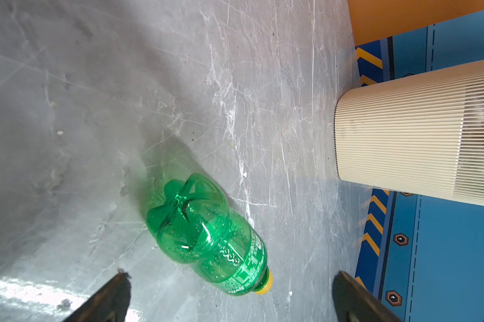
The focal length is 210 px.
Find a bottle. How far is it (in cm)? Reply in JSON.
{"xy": [201, 232], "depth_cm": 14.4}
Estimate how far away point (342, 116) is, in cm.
46.6
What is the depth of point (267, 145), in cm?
29.2
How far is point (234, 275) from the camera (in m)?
0.17
